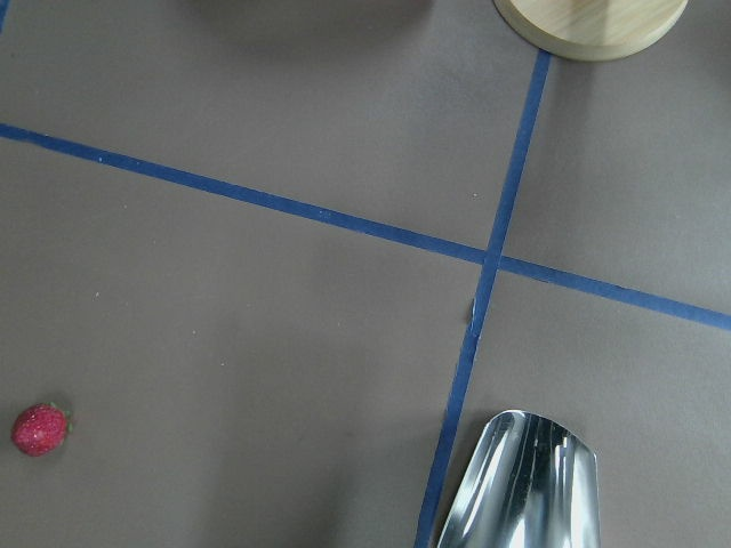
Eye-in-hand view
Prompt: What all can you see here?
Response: There's a strawberry, a shiny metal object, part of a round wooden piece, and blue lines on a grey surface.

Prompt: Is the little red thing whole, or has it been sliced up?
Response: It looks whole.

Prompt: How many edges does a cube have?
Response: 12 edges

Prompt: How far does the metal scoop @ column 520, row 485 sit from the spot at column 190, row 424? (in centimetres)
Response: ~21.7 cm

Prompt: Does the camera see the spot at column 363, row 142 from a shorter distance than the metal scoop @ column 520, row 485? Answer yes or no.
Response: No

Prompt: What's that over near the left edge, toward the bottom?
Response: A strawberry

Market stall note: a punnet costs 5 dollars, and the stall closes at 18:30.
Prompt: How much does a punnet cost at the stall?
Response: 5 dollars

